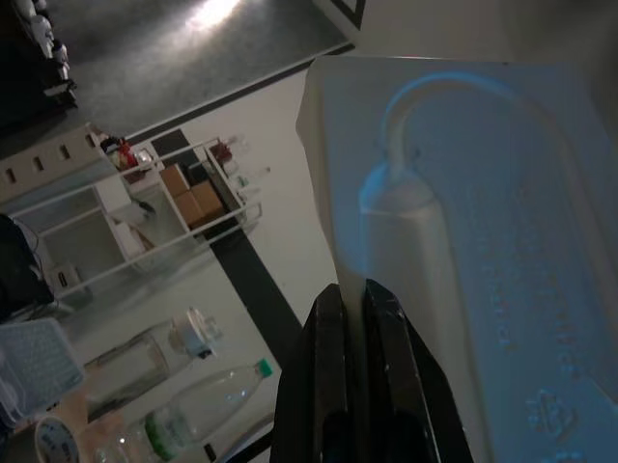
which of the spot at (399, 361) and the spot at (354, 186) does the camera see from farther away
spot at (354, 186)
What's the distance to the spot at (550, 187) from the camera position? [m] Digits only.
0.138
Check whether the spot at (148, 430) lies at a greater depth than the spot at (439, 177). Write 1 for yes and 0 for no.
1
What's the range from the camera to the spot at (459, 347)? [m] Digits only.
0.111
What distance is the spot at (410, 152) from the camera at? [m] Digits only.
0.131
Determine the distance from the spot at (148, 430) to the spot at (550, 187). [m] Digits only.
0.610
